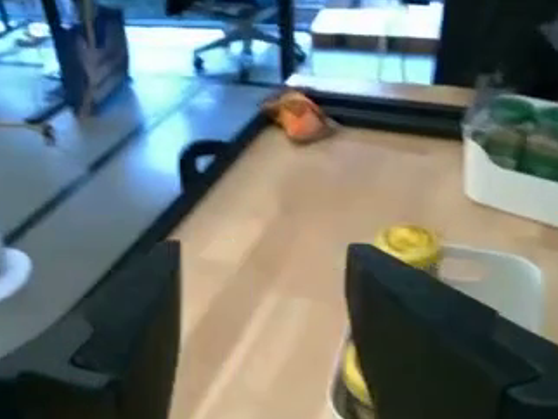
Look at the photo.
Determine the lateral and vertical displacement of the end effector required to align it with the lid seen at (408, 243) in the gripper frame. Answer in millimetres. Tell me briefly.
You'd move 153 mm right and 148 mm down.
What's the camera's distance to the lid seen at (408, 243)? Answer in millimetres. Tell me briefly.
Estimated at 441 mm.
